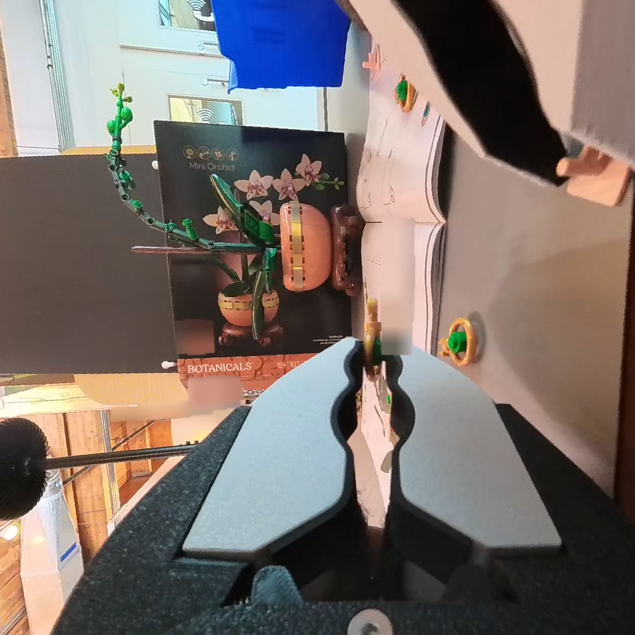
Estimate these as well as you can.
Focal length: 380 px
### Check which of point [33, 588] and point [570, 413] is farther from the camera.
point [33, 588]

### From this vantage point, how far off is point [64, 24]?
479.5cm

### delta depth point [256, 200] vs point [438, 156]?
27.9cm

### Report the depth value at point [374, 68].
29.9cm

### Along the viewing direction, how far away is point [600, 326]?
7.7cm

### Distance of point [33, 588] relative to point [64, 24]?
534.5cm

